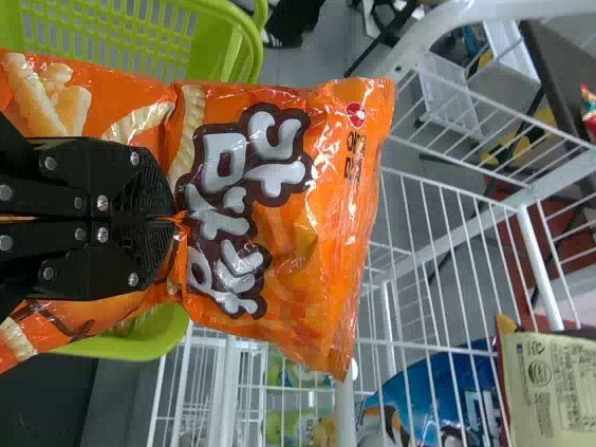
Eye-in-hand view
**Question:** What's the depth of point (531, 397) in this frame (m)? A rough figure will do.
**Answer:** Approximately 0.30 m

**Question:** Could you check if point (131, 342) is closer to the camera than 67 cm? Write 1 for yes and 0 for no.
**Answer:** 1

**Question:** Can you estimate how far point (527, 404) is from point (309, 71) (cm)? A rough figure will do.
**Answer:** Approximately 185 cm

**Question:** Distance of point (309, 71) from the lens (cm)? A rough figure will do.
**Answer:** Approximately 194 cm

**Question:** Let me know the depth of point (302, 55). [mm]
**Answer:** Approximately 1975 mm

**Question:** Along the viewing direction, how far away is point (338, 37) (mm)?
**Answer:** Approximately 2164 mm

